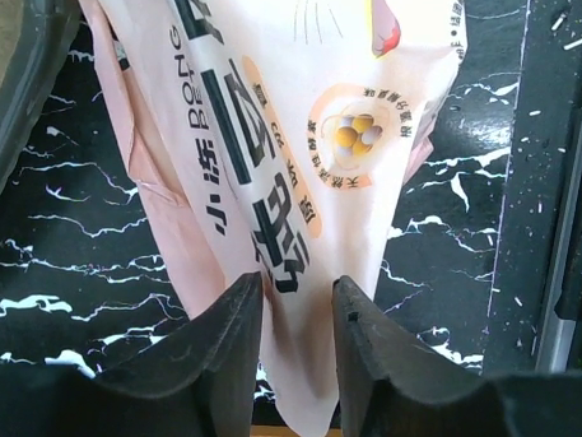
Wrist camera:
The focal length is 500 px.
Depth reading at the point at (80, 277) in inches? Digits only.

12.9

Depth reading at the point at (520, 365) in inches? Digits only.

12.7

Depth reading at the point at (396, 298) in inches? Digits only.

12.2

